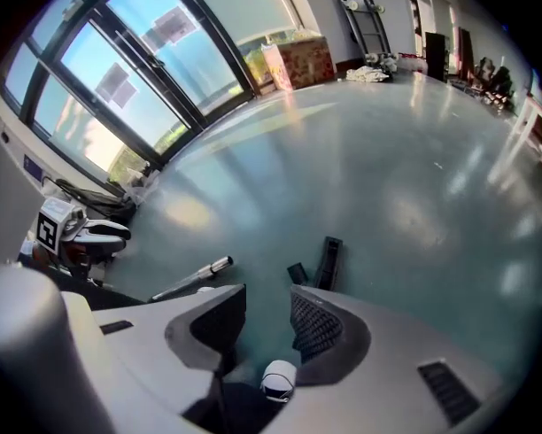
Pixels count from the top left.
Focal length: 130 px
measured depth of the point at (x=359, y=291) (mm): 258
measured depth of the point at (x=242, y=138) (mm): 860
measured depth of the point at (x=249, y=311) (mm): 330
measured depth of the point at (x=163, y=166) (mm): 1553
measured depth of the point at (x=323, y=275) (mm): 294
